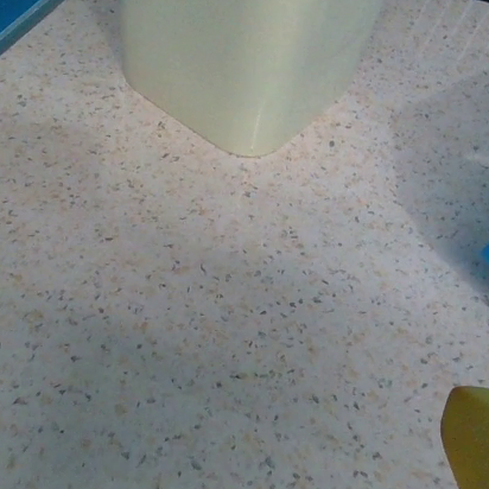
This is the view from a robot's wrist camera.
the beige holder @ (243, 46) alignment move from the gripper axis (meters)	right 0.01, up 0.06
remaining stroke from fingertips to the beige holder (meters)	0.16
